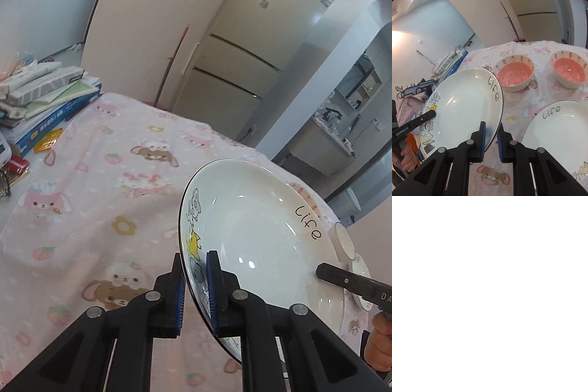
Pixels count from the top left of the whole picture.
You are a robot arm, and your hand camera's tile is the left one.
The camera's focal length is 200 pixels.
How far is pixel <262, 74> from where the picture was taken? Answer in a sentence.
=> The distance between the camera and pixel <262, 74> comes out to 101.6 cm.
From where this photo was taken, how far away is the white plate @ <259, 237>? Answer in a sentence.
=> From where the picture was taken, the white plate @ <259, 237> is about 17.8 cm away.
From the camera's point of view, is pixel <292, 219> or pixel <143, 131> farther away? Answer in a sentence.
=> Comparing pixel <292, 219> and pixel <143, 131>, the more distant object is pixel <143, 131>.
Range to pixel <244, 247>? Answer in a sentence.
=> Looking through the camera, pixel <244, 247> is about 16.3 cm away.
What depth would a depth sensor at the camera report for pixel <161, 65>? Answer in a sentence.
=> The distance between the lens and pixel <161, 65> is 131.6 cm.
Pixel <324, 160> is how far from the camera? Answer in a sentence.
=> The z-distance from the camera to pixel <324, 160> is 166.9 cm.
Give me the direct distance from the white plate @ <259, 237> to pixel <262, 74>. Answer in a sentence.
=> Pixel <262, 74> lies at a distance from the white plate @ <259, 237> of about 122.7 cm.
